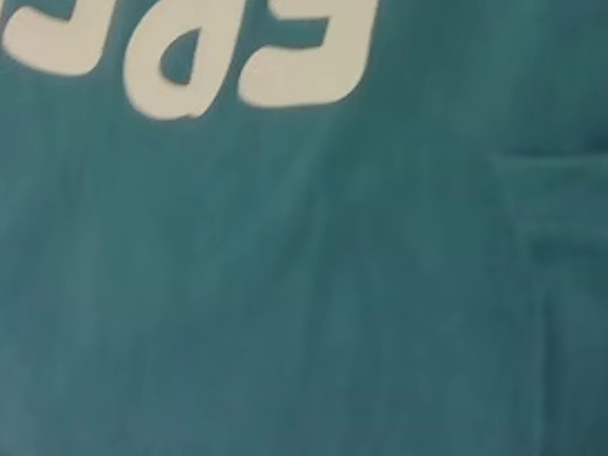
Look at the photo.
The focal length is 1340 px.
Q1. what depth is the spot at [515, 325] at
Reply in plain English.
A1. 24.6 cm or so.

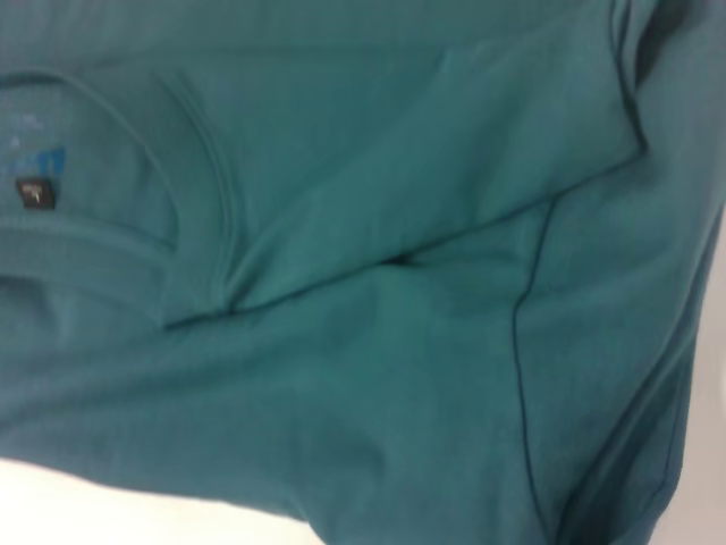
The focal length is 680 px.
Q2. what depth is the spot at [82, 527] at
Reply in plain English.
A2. 28.3 cm or so.

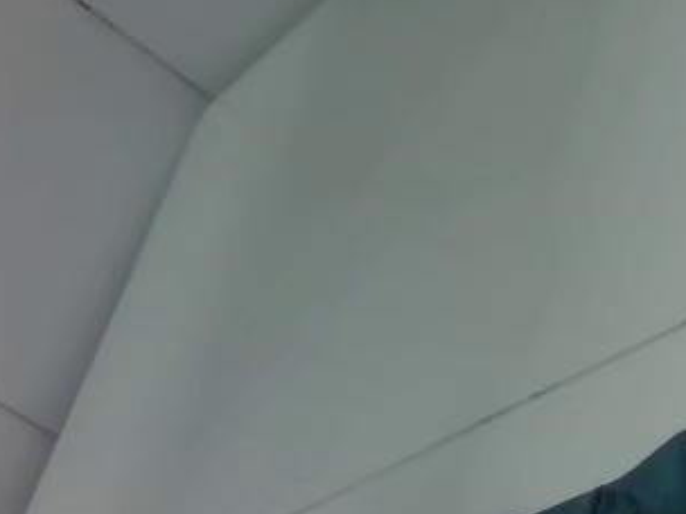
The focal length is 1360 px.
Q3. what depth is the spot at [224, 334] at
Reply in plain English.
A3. 91.2 cm or so.

